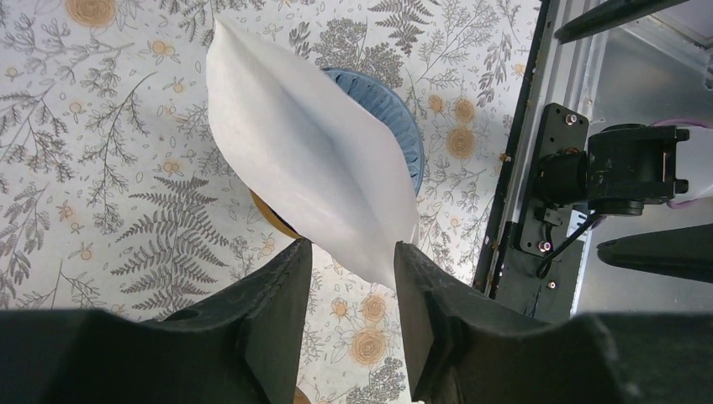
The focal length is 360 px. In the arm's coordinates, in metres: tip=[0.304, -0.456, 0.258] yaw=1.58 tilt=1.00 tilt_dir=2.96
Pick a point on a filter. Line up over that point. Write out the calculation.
Filter: pixel (311, 151)
Going straight down, the gripper lands at: (346, 250)
Gap right in the picture ≈ -0.019 m
Gap up in the picture ≈ 0.041 m
Picture right, in the arm's axes = (cos(yaw), sin(yaw)) = (cos(1.58), sin(1.58)) = (-0.009, 1.000)
Picture up, in the arm's axes = (-sin(yaw), cos(yaw)) = (-1.000, -0.009)
Move = gap right * picture right + gap up * picture up = -0.019 * (-0.009, 1.000) + 0.041 * (-1.000, -0.009) = (-0.041, -0.019) m
New position = tip + move = (0.304, -0.456) + (-0.041, -0.019) = (0.263, -0.475) m
Length of the move = sqrt((-0.041)^2 + (-0.019)^2) = 0.045 m
Lined up already (within 0.02 m)? 0.045 >= 0.02, so no
